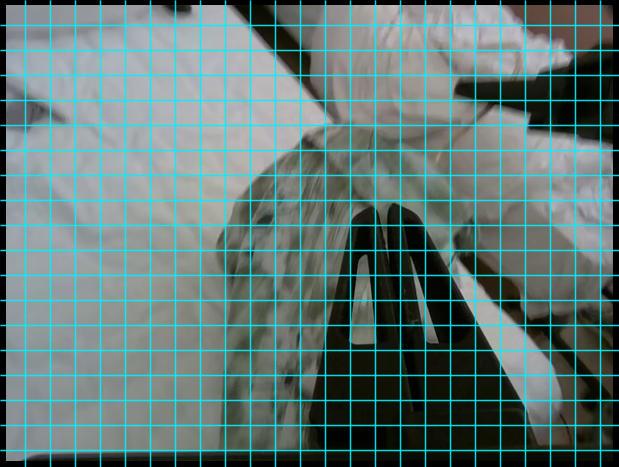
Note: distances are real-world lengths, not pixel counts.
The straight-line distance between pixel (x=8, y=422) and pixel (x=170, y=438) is 15.2cm.
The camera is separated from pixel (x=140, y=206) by 62.1cm.
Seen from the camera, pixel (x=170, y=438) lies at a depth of 45.8cm.
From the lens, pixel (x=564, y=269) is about 107.6cm away.
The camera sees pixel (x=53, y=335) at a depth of 48.5cm.
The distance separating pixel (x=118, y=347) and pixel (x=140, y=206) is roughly 21.3cm.
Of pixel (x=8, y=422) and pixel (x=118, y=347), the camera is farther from pixel (x=118, y=347).
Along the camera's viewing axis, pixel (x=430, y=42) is 123.6cm out.
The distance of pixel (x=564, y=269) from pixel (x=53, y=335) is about 115.7cm.
